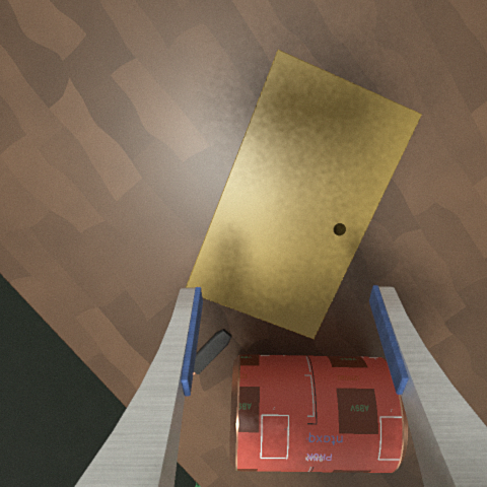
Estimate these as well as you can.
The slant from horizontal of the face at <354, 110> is 0 degrees.
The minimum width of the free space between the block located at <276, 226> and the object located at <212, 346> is 3.6 centimeters.
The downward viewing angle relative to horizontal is 76 degrees.
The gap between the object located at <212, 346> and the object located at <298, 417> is 1.3 centimeters.
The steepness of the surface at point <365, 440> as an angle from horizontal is 10 degrees.
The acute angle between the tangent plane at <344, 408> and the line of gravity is 50 degrees.
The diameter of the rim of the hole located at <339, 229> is 0.8 centimeters.
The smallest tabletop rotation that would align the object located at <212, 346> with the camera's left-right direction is 48 degrees.
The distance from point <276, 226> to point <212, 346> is 11.6 centimeters.
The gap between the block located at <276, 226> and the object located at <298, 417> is 2.2 centimeters.
